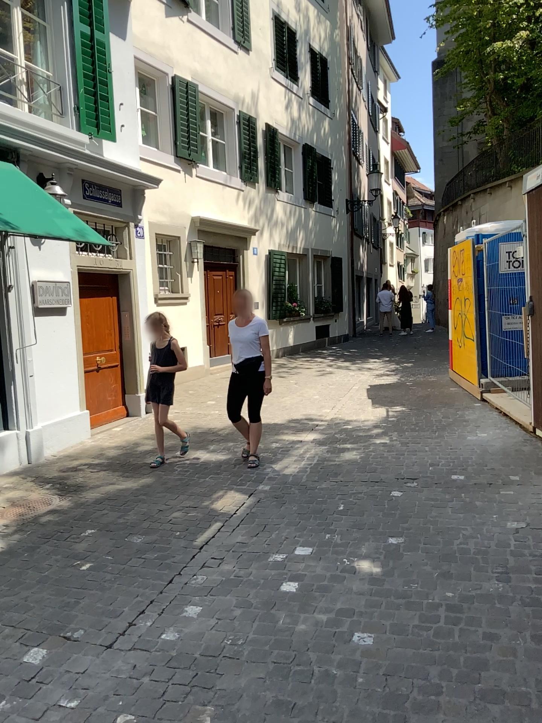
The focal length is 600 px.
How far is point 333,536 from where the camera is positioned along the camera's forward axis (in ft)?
12.6

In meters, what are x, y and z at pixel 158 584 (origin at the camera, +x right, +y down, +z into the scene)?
(-0.63, 1.25, 3.35)

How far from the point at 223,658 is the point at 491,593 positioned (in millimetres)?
1358

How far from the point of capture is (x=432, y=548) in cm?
356

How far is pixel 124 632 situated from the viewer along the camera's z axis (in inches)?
114

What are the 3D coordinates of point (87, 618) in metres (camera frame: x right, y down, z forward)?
(-0.93, 1.30, 3.02)

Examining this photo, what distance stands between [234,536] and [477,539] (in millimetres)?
1519

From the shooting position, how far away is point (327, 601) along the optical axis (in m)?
3.05

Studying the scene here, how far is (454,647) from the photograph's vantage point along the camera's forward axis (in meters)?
2.58

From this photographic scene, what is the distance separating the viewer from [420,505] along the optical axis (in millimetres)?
4258

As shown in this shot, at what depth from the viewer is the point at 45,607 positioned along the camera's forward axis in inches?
123

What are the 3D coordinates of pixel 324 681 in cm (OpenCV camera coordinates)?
(21, 130, 244)

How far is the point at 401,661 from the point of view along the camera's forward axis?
252 cm

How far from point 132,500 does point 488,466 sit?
2900 millimetres

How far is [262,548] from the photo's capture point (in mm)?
3750
